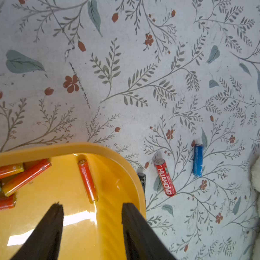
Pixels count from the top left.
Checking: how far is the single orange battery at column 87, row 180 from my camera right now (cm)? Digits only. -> 14.7
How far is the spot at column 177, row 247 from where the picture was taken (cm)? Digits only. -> 23.8
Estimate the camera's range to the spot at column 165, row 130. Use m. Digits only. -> 0.204
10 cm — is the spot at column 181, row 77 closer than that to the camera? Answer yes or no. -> no
